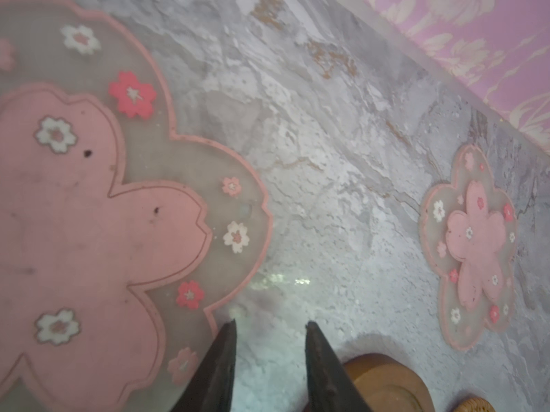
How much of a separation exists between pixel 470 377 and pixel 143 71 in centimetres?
28.7

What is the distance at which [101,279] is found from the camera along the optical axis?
7.9 centimetres

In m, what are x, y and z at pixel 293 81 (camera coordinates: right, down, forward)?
(0.010, -0.061, 0.121)

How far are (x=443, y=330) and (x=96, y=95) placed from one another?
0.241 m

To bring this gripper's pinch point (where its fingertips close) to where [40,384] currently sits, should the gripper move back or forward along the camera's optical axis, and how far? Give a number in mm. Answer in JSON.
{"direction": "back", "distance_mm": 24}

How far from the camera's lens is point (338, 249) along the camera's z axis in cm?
13.0

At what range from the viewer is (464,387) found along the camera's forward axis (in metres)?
0.183

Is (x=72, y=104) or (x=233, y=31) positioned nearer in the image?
(x=72, y=104)

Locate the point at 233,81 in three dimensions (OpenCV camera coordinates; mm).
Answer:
(-19, -53, 105)

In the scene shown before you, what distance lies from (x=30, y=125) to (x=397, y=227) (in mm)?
183

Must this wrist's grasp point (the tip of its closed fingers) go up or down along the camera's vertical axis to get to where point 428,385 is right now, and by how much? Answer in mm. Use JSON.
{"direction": "down", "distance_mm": 65}

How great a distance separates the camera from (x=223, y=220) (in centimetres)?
10.0

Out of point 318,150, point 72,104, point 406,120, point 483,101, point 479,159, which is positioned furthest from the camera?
point 483,101

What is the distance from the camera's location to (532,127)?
0.961 ft

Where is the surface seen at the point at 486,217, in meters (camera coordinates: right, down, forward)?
(0.188, 0.010, 0.209)

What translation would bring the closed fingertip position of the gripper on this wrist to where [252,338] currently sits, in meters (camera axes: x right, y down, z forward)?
(-0.007, 0.006, 0.009)

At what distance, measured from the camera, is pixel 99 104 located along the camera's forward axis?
8.0 centimetres

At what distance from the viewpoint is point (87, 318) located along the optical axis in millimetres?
76

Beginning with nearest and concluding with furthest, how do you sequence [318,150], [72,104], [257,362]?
[72,104] → [257,362] → [318,150]

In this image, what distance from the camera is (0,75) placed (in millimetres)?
68

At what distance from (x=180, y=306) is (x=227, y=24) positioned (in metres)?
0.117

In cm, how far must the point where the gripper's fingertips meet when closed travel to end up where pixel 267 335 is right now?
1.4

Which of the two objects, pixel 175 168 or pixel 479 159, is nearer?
pixel 175 168

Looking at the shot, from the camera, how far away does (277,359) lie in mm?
109

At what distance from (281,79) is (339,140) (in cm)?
4.5

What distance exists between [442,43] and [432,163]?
4.20 inches
